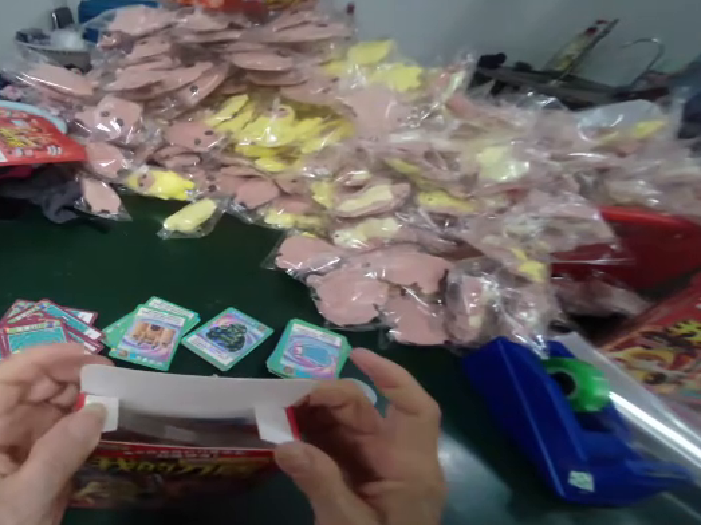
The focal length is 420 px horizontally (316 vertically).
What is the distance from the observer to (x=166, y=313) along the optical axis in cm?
40.6

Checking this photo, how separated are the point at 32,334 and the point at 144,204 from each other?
36.3 centimetres

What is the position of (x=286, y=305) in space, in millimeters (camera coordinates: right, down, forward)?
(-68, 66, 515)

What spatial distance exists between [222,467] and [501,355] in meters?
0.347

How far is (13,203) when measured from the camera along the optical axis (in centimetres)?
44.7

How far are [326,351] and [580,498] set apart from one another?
209mm

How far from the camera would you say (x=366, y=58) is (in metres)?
0.718

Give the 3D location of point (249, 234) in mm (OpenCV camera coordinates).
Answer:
(-134, -54, 622)

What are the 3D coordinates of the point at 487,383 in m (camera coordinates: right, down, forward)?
(0.115, 0.152, 0.503)

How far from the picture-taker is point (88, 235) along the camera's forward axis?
47.0cm

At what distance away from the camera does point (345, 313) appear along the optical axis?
0.501 m

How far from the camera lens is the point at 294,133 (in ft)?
2.156

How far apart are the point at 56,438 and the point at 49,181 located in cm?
53.7

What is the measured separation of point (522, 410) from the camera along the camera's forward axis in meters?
0.468

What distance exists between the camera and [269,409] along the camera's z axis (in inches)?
8.05

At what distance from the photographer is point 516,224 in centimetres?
51.9
